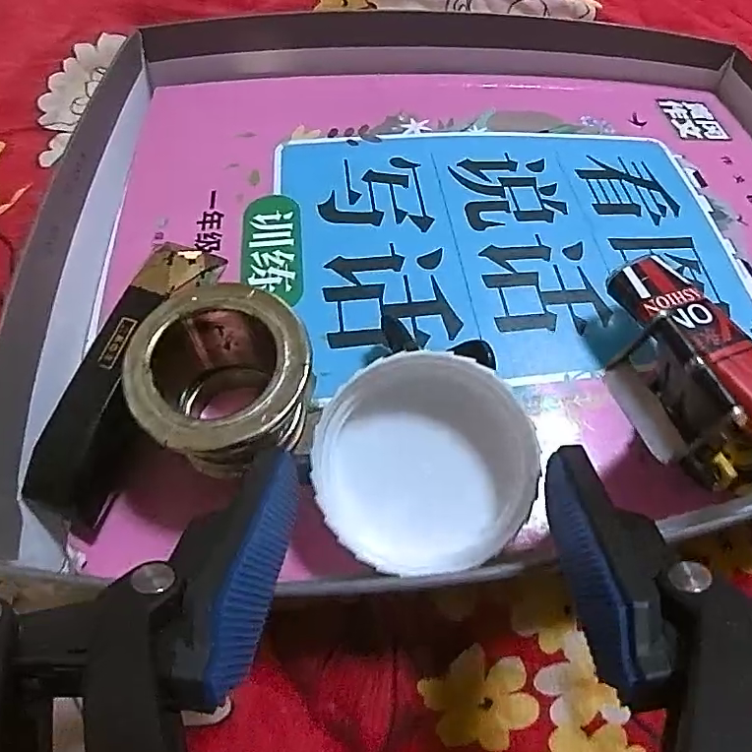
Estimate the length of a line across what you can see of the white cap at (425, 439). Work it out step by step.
Physical span ≈ 4.9 cm
Edge pixels: (421, 576), (429, 351)
Span in pixels = √((429 − 421)² + (576 − 351)²) = 225 px
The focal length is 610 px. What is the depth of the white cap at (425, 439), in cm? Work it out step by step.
Distance = focal length × physical span ÷ span in pixels = 610 × 4.9 ÷ 225 = 13.3 cm
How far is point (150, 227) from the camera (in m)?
0.193
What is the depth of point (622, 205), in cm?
22.2
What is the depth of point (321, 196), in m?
0.209
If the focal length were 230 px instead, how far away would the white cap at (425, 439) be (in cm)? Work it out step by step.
Distance = focal length × physical span ÷ span in pixels = 230 × 4.9 ÷ 225 = 5.0 cm
